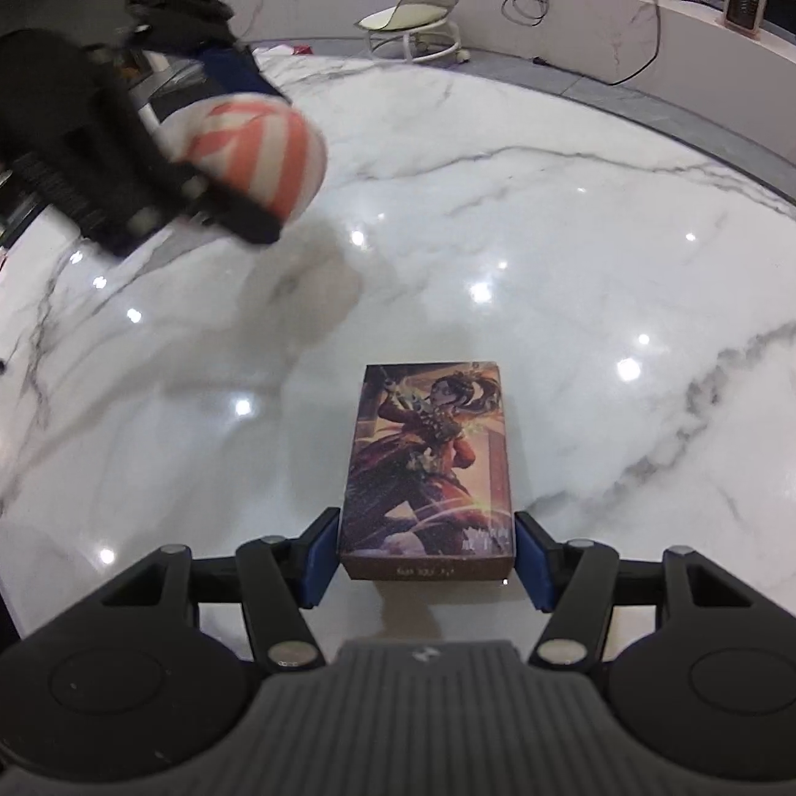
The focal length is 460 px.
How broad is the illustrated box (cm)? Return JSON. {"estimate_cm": 4.8}
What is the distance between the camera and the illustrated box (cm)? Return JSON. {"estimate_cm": 13.7}
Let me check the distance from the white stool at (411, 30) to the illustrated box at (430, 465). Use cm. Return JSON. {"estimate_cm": 136.4}
